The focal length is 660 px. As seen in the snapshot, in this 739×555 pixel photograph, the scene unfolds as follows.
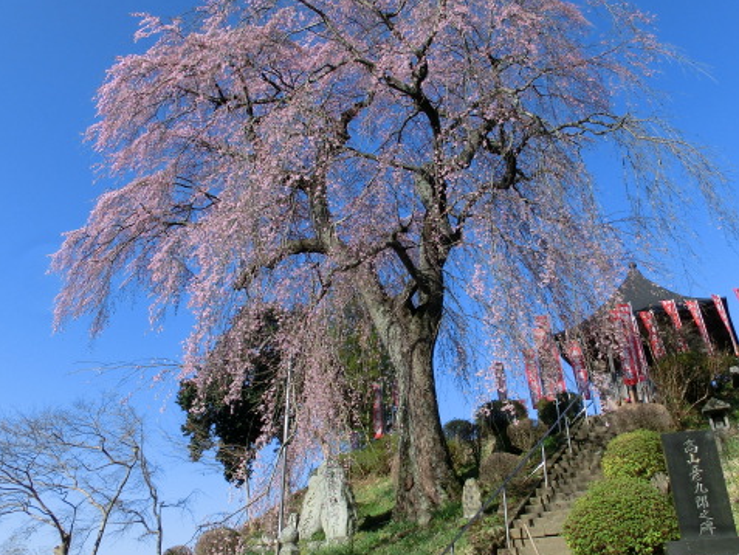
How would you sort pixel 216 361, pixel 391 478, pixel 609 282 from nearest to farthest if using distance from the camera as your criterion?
pixel 609 282
pixel 216 361
pixel 391 478

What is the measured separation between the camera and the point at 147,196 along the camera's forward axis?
11.5 m

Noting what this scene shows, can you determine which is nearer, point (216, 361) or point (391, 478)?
point (216, 361)

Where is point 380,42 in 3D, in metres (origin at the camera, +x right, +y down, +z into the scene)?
(0.17, -3.62, 10.01)

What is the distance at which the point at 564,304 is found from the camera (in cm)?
903

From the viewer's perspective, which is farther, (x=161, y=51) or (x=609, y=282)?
(x=161, y=51)

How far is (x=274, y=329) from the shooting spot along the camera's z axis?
471 inches

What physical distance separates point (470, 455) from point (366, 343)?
7079mm

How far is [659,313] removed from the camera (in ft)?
59.9

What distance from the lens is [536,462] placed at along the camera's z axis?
11.7 m

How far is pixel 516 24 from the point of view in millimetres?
9214

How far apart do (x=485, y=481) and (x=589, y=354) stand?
10.6 ft

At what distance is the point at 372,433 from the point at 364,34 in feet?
44.6

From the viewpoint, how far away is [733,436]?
11.2 meters

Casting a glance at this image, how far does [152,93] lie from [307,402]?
5699mm

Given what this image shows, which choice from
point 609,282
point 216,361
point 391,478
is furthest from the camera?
point 391,478

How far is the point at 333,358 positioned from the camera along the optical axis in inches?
418

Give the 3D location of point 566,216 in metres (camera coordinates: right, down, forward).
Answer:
(2.64, -0.82, 8.65)

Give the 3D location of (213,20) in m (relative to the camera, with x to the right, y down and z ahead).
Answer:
(-2.44, -4.02, 10.33)

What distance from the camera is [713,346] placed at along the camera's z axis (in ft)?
58.9

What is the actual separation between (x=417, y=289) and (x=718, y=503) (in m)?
5.62

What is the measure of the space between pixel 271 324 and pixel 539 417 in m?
9.49
